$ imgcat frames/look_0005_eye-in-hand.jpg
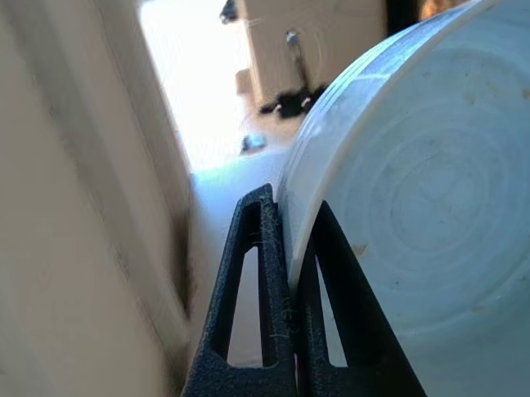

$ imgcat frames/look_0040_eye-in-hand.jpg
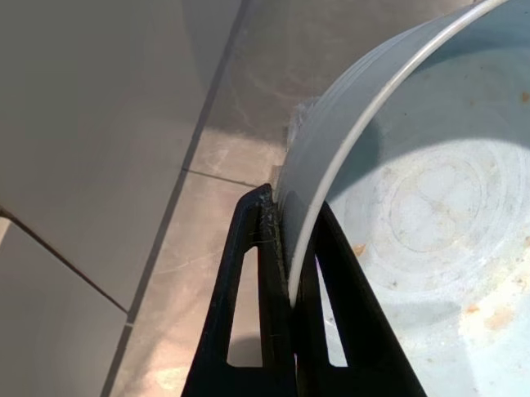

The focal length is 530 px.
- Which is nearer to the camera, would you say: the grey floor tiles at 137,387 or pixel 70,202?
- Pixel 70,202.
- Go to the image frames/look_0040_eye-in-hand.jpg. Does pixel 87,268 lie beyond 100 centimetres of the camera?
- No.
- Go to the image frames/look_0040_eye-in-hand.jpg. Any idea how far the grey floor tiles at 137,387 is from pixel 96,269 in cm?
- Around 26.4 centimetres.
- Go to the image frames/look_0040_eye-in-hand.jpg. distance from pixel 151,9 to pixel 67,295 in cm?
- Around 25.9 centimetres.
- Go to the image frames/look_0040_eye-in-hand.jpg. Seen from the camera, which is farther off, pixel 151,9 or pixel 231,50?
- Pixel 231,50.
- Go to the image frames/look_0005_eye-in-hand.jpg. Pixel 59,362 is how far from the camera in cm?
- Around 26.8 centimetres.
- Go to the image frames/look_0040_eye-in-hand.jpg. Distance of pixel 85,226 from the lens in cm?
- Around 43.7 centimetres.
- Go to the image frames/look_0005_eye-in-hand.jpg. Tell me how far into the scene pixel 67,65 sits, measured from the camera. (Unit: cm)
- Around 33.6 centimetres.
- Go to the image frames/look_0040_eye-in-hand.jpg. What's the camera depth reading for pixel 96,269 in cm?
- Around 47.7 centimetres.
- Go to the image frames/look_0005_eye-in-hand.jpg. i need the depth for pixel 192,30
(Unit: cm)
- Around 260.5 centimetres.
